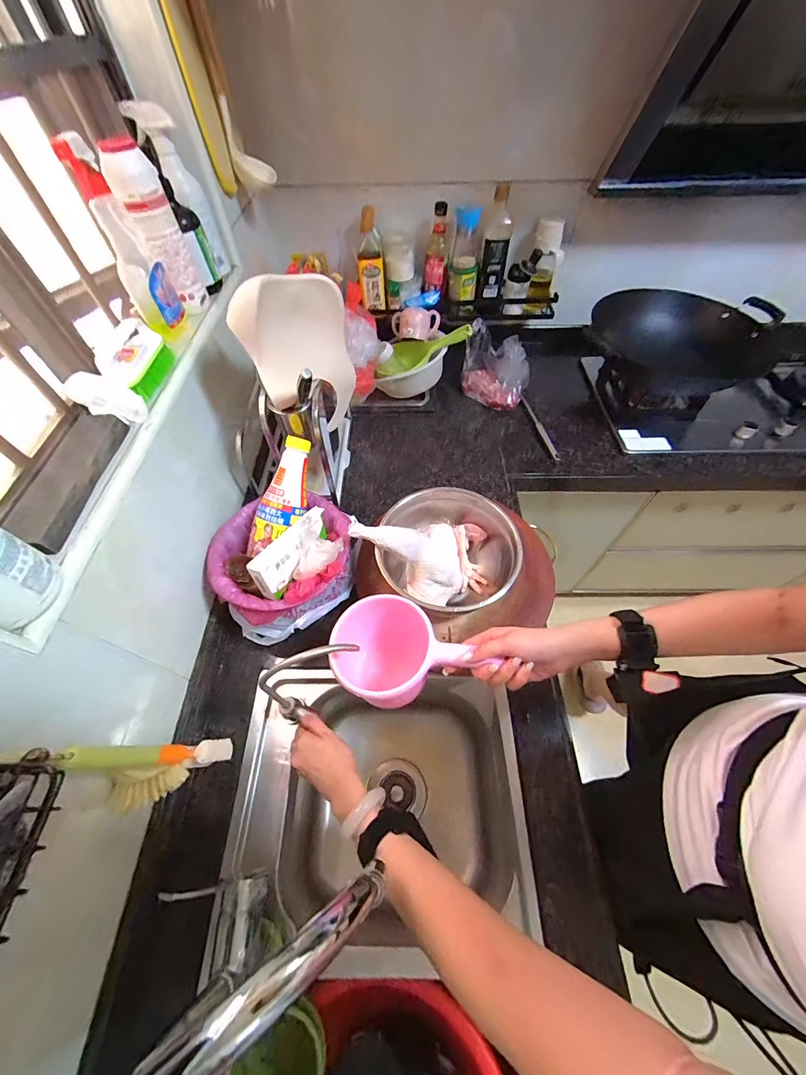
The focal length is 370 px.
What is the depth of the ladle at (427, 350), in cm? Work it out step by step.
Edge pixels: (377, 377), (471, 325)
Physical span: about 28.4 cm
Apparent span = sqrt((471 - 377)^2 + (377 - 325)^2) = 107 px
Depth = focal length * physical span / apparent span = 370 * 28.4 / 107 = 98.2 cm
